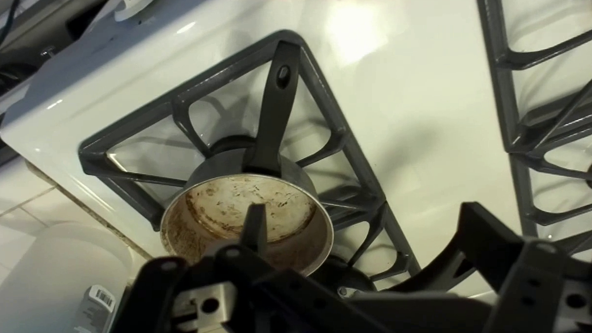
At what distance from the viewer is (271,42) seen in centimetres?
30.4

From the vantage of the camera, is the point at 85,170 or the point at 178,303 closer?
the point at 178,303

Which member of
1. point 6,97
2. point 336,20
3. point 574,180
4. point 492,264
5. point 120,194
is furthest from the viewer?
point 6,97

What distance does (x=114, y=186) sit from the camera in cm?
39.6

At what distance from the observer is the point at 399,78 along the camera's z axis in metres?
0.339

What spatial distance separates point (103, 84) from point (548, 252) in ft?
1.120

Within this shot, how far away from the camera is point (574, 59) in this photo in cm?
34.9

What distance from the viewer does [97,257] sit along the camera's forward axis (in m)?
0.405

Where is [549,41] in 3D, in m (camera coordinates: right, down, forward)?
(0.237, -0.117, 0.337)

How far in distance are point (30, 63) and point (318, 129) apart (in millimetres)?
1065

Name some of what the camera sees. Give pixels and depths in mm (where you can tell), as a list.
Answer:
- black handle [277, 106]: 263 mm
- saucepan [247, 201]
- white container [55, 281]: 367 mm

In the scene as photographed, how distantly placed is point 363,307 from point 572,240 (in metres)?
0.555

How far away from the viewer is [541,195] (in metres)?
0.449

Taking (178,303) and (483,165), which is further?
(483,165)

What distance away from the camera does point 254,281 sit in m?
0.095

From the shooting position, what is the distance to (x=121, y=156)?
1.309ft

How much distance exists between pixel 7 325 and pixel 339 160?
1.164 feet

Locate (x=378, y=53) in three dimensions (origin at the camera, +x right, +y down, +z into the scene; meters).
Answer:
(0.074, -0.101, 0.323)
